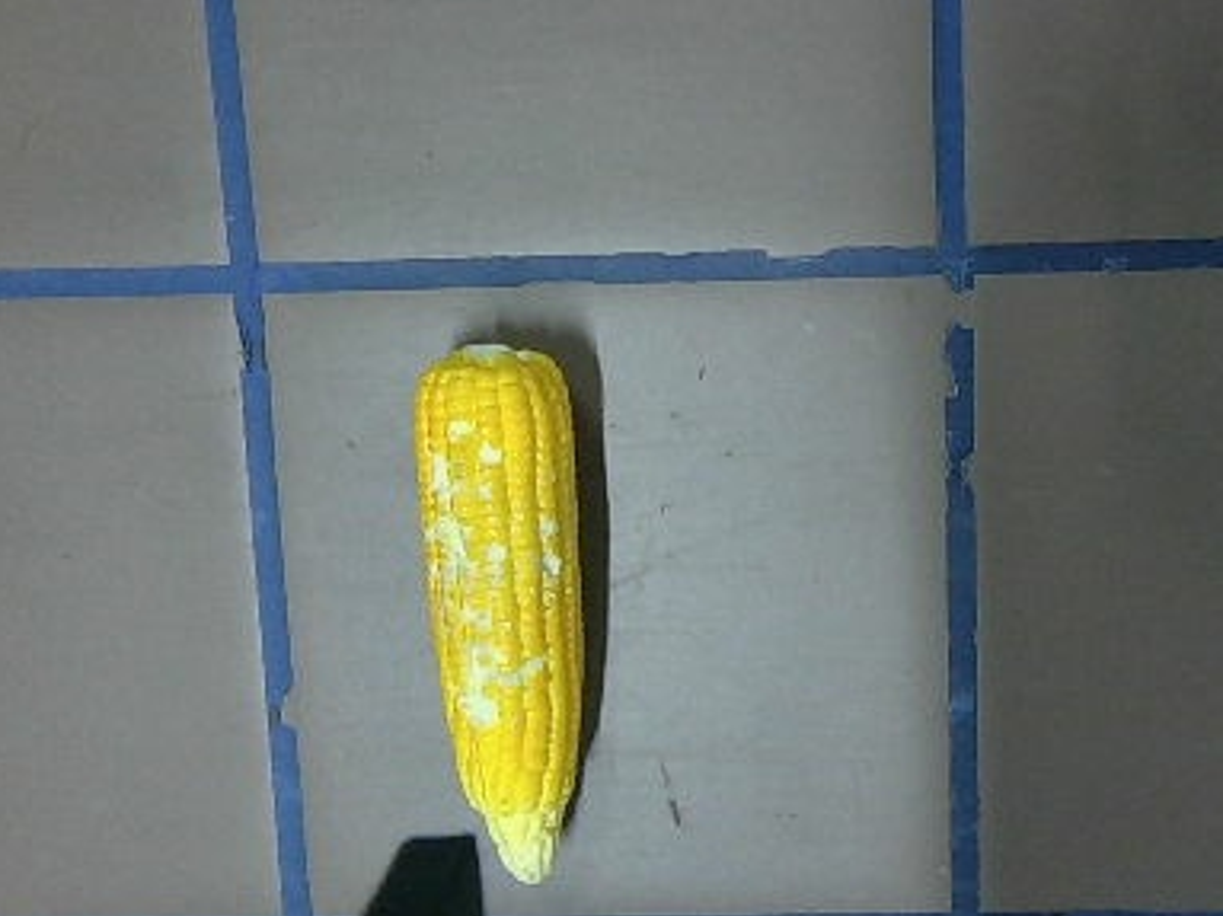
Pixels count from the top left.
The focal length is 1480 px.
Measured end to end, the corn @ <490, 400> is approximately 18.3 cm.
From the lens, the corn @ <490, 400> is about 45.3 cm away.
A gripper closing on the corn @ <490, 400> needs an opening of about 4.7 cm.
